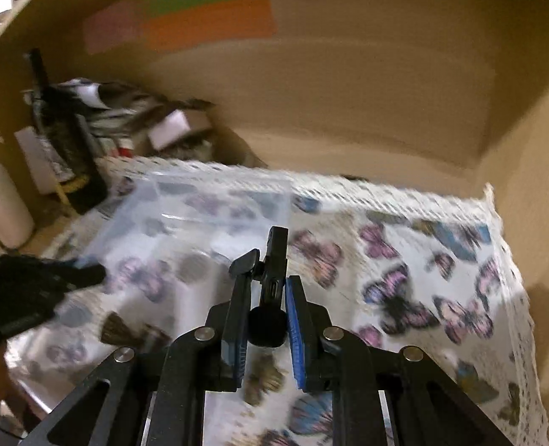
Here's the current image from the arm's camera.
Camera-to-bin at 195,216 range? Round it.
31 centimetres.
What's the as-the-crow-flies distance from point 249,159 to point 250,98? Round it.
10 centimetres.
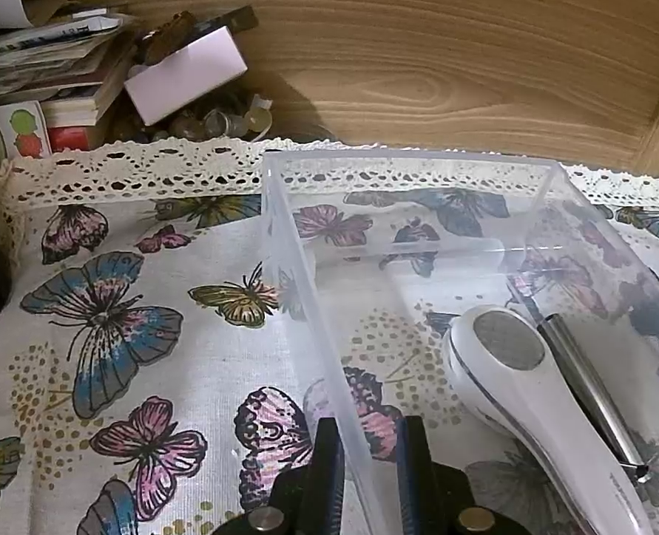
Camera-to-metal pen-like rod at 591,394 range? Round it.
19 centimetres.
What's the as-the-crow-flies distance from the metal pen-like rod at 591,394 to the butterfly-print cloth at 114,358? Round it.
23 centimetres.
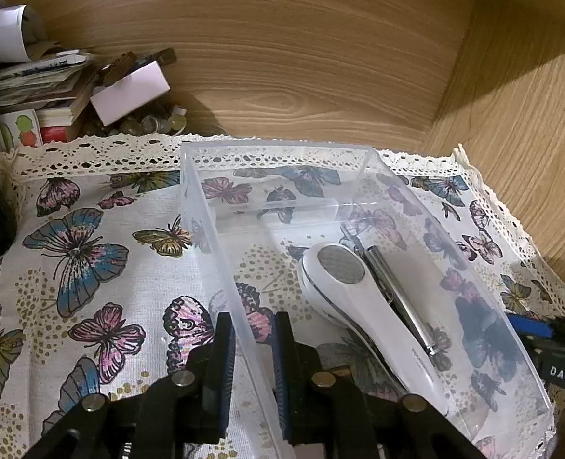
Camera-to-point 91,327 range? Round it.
14 centimetres.
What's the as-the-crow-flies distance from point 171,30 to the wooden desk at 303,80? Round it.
17 centimetres.
